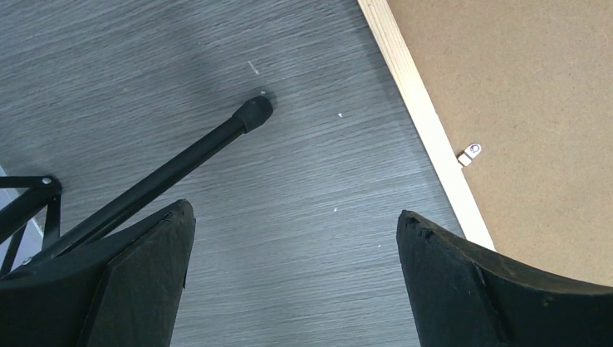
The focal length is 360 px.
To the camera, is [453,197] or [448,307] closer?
[448,307]

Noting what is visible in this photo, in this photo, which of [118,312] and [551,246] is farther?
[551,246]

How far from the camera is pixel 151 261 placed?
0.344 ft

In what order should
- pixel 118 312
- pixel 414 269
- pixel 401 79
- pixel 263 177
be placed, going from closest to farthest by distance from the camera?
pixel 118 312
pixel 414 269
pixel 401 79
pixel 263 177

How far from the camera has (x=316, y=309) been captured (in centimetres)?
31.5

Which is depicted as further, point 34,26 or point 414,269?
point 34,26

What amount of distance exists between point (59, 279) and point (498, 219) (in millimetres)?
264

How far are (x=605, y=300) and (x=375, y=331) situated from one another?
0.963ft

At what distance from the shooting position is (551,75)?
0.218 metres

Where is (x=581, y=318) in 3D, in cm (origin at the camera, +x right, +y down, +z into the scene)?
(4.0, 2.1, 5.3)

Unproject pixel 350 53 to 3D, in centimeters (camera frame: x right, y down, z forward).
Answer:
(2.9, -7.8, 23.2)

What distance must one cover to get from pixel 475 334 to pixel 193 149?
178 mm

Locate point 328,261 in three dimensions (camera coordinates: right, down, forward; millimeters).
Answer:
(18, 72, 294)

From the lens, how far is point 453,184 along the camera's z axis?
0.798 ft

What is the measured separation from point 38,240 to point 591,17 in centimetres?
45.8

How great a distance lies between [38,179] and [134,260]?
265 mm

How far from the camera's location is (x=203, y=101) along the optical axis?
0.848 ft

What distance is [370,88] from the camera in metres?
0.238

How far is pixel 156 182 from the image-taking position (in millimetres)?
201

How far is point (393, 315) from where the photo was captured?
305 millimetres

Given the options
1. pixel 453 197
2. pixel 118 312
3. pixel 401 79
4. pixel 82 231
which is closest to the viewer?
pixel 118 312

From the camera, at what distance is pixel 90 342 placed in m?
0.075

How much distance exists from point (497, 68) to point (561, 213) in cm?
11.5
